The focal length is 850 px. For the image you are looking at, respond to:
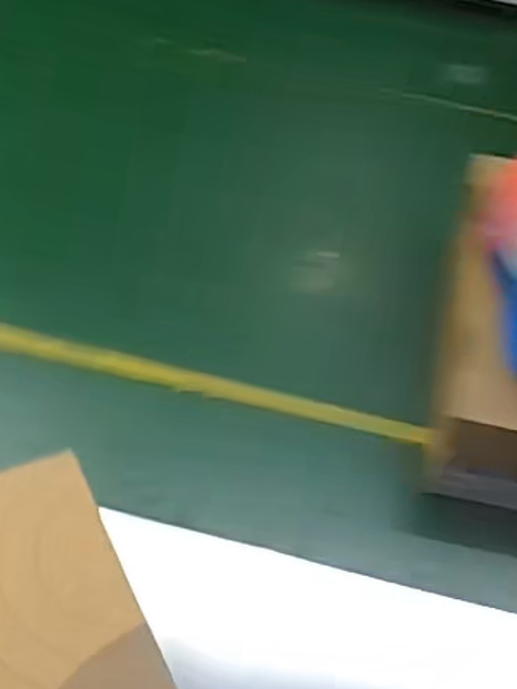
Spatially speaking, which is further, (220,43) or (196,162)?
(220,43)

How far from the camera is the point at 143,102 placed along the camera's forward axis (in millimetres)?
775

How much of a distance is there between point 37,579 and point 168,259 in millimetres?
393

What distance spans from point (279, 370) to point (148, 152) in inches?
9.78

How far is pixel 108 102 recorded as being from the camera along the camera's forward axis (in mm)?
772

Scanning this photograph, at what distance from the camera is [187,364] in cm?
78.2

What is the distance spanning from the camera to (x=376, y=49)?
1076 millimetres

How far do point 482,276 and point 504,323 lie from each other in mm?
61

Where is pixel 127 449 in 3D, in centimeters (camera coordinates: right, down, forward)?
(-11.3, 9.1, 72.8)

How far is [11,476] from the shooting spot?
1.560 ft

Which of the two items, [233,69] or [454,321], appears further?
[233,69]

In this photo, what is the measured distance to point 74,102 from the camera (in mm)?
767

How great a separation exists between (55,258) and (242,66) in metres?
0.463

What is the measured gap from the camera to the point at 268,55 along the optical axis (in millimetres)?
1114

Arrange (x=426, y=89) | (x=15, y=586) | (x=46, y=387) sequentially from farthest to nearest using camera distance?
(x=426, y=89)
(x=46, y=387)
(x=15, y=586)

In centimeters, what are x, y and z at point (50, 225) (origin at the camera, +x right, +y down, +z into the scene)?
(-18.4, -10.4, 77.0)

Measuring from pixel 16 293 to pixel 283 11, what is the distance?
0.569 metres

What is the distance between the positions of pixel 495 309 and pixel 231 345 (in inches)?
9.31

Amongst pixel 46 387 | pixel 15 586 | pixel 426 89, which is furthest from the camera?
pixel 426 89

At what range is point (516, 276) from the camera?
67.3 cm

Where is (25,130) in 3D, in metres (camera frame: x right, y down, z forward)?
(-0.201, -0.183, 0.758)

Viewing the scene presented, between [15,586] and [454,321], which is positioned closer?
[15,586]

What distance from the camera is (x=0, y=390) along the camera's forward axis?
0.708 metres
